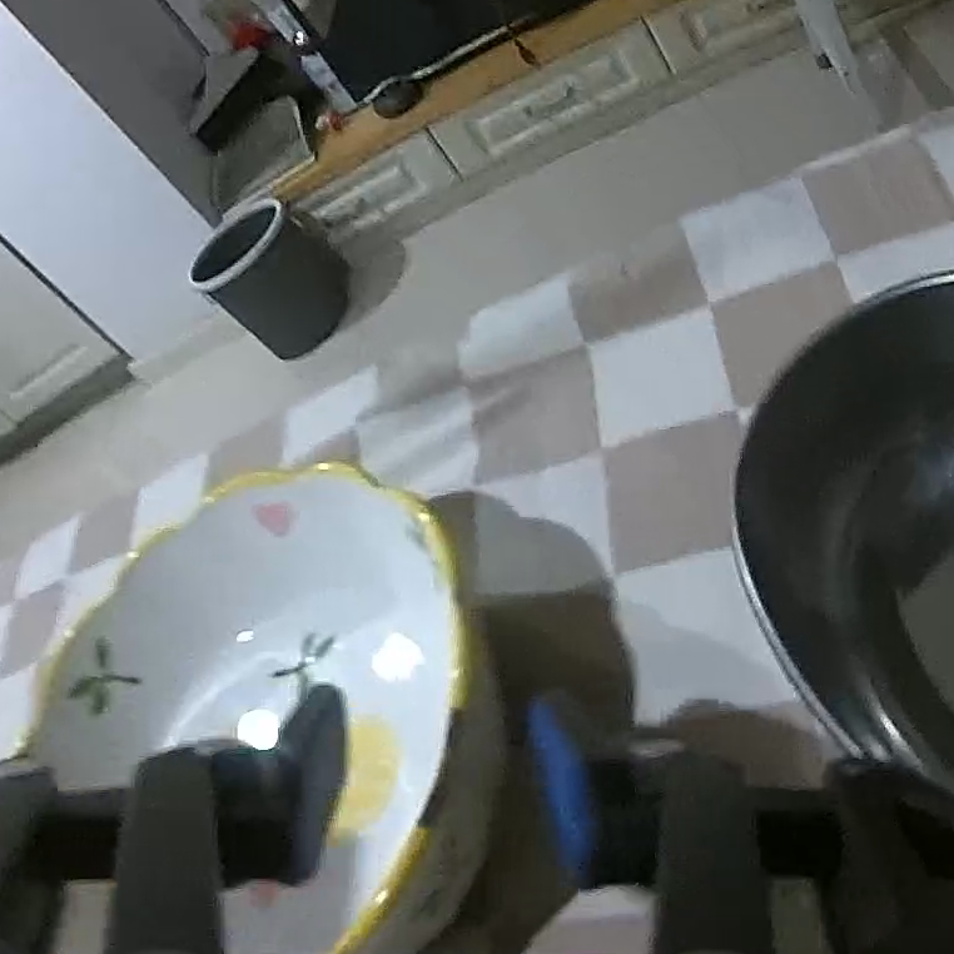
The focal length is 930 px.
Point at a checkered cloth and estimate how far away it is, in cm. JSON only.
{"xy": [580, 451], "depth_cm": 25.4}
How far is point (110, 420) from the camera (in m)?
2.191
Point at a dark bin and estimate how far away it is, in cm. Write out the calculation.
Location: (267, 269)
Opposite edges: (239, 322), (316, 230)
Size in pixels = √((316 − 239)² + (322 − 230)²) = 120 px
Real size ≈ 24.1 cm
Depth = focal length × real size ÷ size in pixels = 930 × 24.1 ÷ 120 = 186.8 cm
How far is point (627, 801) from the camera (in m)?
0.091
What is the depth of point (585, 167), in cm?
169.2
